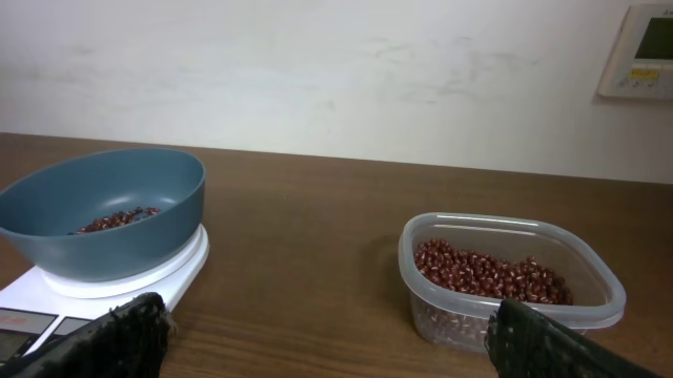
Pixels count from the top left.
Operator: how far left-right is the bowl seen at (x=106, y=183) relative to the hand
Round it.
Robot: Left by 10 in.
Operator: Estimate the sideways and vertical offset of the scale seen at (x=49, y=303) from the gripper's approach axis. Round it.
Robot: Left by 10 in, then down by 5 in.
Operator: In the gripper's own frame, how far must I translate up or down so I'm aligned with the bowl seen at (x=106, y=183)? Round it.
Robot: Down by 3 in.
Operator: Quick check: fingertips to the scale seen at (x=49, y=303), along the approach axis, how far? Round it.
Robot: 6 in.
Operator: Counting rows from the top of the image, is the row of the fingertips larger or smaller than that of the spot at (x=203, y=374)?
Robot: Smaller.
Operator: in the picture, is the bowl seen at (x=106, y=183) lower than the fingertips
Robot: No.
